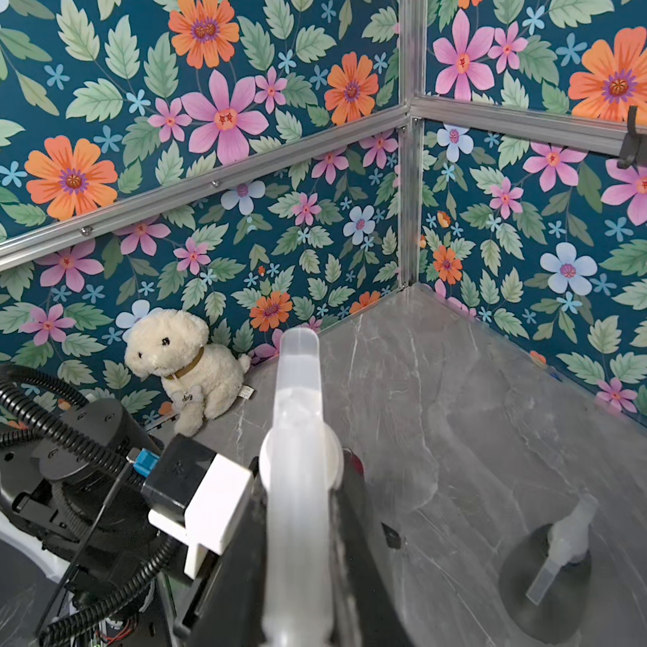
Does the whitish spray nozzle seen at (570, 529) appear on the left or right relative to the tool tip? Format: JSON -> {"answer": "right"}
I'm the arm. In my wrist camera, how far is the whitish spray nozzle seen at (570, 529) above or below where I'm pointing (m)? Format: JSON Use signs: + is up. -> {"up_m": -0.251}
What's the approach-axis offset to the whitish spray nozzle seen at (570, 529) from the fingertips (m)? Format: JSON -> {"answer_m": 0.168}
